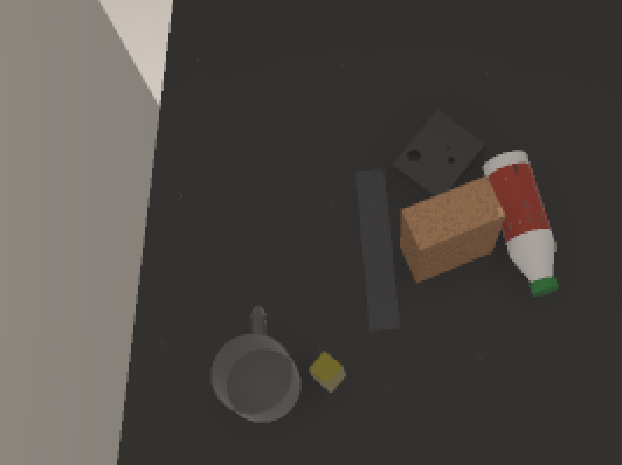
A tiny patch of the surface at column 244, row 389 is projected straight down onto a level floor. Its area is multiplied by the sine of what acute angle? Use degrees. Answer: 89
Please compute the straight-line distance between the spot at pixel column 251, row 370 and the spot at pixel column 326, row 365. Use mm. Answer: 106
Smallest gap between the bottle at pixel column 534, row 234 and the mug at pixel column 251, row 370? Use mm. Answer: 270
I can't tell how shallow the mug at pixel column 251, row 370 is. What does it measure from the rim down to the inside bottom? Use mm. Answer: 75
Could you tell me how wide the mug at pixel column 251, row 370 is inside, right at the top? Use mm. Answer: 81
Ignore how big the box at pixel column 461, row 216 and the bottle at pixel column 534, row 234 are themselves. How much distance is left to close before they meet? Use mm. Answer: 14
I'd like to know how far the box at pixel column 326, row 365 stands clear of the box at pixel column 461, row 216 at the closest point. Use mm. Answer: 133
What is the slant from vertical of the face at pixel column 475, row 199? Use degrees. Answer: 90
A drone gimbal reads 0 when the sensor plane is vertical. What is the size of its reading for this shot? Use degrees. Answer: 71
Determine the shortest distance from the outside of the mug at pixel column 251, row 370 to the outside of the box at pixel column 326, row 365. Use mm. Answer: 14
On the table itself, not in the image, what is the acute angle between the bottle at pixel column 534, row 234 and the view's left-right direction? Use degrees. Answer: 77
